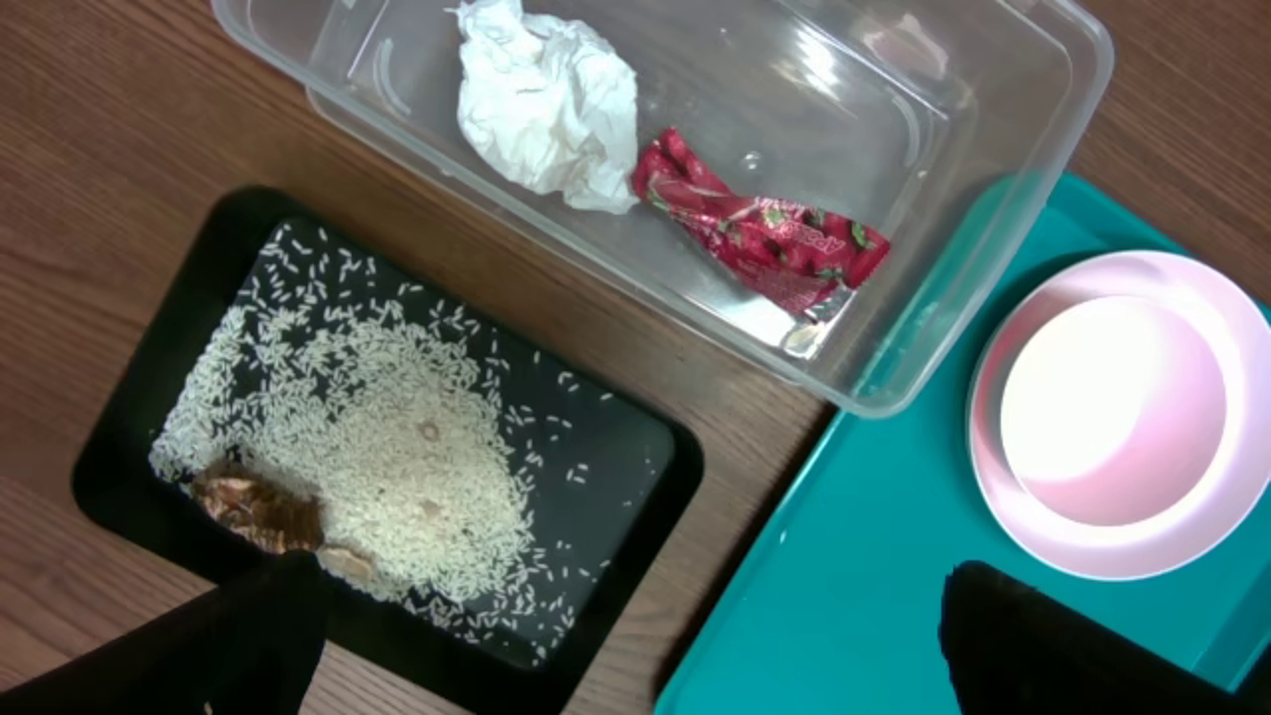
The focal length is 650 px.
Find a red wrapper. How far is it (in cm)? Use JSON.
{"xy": [797, 249], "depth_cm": 30.8}
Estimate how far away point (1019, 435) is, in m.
0.371
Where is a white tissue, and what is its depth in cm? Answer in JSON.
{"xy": [549, 80], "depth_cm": 30.5}
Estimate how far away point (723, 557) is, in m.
0.374
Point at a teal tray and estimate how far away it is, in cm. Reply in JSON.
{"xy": [815, 644], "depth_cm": 37.9}
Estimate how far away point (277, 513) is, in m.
0.340
